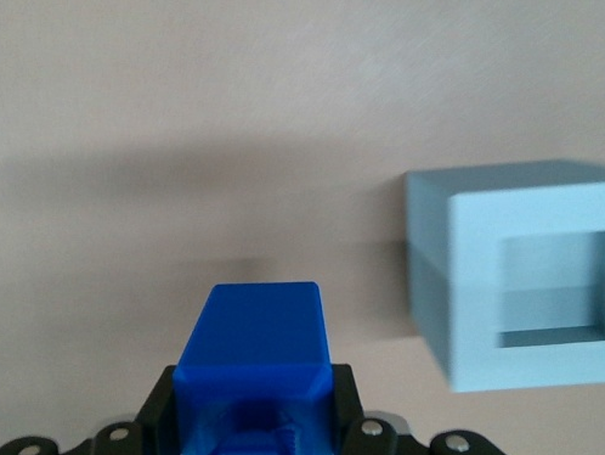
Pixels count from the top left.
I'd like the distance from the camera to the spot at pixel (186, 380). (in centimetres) 13.2 cm
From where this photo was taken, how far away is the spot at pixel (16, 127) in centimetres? 25.9 cm
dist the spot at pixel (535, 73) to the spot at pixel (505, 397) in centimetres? 20.1 cm
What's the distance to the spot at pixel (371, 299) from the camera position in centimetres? 28.8 cm
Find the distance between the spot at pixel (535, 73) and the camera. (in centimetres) 26.0 cm
